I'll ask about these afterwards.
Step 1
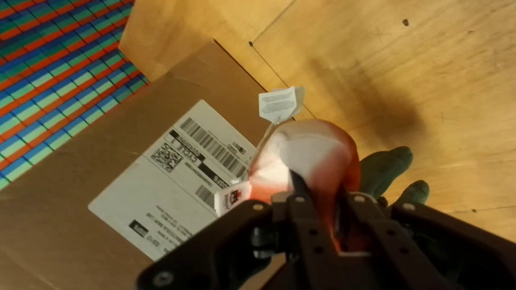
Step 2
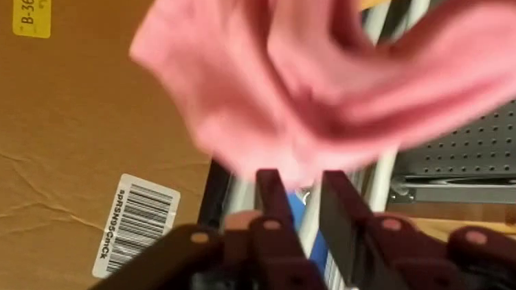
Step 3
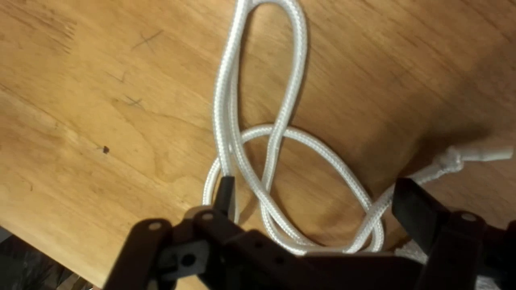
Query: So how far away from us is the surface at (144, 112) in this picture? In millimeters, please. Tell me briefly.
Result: 187 millimeters from the camera.
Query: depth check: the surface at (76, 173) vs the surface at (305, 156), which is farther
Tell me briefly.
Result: The farther one is the surface at (76, 173).
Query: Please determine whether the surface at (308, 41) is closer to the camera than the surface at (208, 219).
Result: Nope.
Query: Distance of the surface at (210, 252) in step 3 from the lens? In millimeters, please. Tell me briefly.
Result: Maybe 112 millimeters.
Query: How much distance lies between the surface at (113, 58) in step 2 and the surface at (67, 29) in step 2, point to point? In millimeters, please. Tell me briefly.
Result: My estimate is 40 millimeters.
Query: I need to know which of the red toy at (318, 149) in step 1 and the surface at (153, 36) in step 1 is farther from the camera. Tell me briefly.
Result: The surface at (153, 36) in step 1, by depth.
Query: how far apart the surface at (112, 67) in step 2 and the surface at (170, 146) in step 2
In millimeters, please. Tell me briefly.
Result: Roughly 76 millimeters.
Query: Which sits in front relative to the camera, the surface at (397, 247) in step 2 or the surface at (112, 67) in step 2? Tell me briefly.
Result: The surface at (397, 247) in step 2 is the nearer one.
